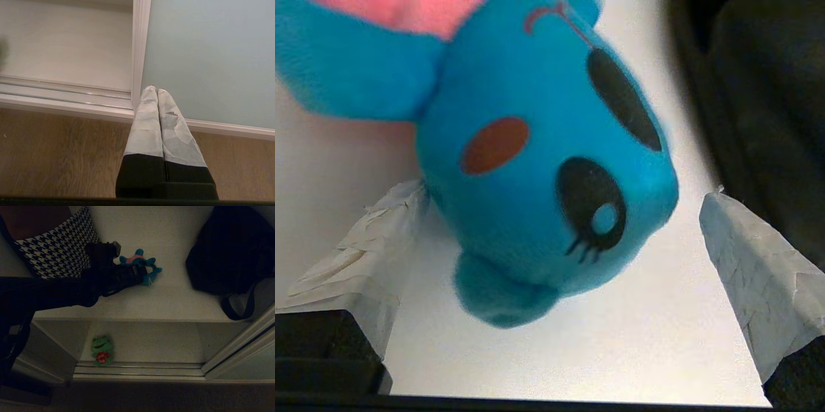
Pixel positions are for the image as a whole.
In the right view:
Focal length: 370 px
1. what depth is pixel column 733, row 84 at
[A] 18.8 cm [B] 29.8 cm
[B] 29.8 cm
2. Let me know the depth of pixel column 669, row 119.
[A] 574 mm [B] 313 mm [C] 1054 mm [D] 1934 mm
[B] 313 mm
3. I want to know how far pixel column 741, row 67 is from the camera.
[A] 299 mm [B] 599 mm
[A] 299 mm
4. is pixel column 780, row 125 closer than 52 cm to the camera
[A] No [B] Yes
[B] Yes
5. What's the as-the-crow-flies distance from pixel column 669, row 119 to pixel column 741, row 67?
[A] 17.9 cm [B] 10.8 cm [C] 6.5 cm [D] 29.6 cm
[C] 6.5 cm
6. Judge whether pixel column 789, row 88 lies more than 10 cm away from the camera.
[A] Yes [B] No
[A] Yes
